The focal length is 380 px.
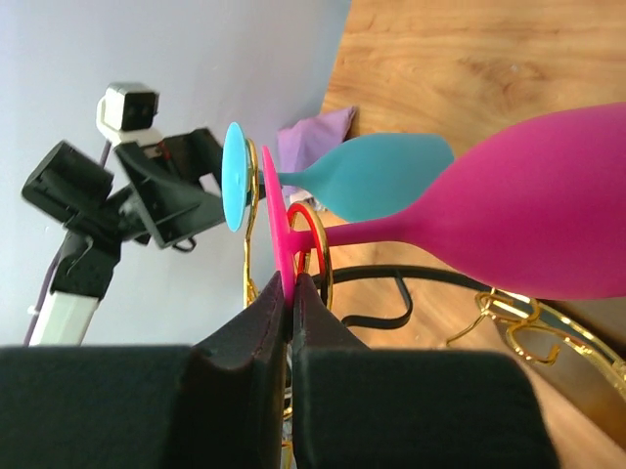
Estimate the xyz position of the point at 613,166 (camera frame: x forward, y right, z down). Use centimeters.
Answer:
(12.0, 9.7, -2.1)

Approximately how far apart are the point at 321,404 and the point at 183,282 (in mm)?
940

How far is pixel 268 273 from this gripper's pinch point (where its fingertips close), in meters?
0.84

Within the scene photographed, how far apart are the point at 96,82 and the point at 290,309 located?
0.73 metres

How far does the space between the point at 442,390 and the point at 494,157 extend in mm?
130

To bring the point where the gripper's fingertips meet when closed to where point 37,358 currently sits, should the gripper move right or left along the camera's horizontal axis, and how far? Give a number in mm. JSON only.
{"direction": "left", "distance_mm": 18}

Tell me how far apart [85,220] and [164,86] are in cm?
40.6

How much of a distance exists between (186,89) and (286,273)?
706 millimetres

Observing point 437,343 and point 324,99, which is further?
point 324,99

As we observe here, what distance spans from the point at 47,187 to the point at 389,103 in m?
0.47

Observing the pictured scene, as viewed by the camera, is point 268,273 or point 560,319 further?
point 268,273

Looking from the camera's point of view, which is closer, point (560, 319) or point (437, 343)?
point (560, 319)

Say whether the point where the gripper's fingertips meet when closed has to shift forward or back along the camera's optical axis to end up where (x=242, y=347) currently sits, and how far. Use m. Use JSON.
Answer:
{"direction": "back", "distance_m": 0.072}

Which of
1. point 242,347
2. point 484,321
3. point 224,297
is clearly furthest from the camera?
point 224,297

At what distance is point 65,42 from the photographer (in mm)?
627

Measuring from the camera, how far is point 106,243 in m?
0.42

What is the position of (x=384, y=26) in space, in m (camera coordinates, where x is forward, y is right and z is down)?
(0.615, 0.122, -0.334)

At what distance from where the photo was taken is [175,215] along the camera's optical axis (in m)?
0.34

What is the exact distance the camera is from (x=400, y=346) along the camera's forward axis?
1.700 ft

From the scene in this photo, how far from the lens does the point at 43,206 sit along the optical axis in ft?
1.27

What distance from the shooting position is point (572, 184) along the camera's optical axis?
0.404ft

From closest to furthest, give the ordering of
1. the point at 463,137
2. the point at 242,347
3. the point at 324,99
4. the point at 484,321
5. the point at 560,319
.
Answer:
1. the point at 242,347
2. the point at 560,319
3. the point at 484,321
4. the point at 463,137
5. the point at 324,99

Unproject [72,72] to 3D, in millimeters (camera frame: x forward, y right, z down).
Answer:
(649, -409, -275)

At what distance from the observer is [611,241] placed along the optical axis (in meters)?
0.12

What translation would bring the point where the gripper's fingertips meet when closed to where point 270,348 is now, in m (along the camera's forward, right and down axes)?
(-0.073, -0.002, 0.004)

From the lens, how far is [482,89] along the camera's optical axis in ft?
1.44

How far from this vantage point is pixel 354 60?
68.7 centimetres
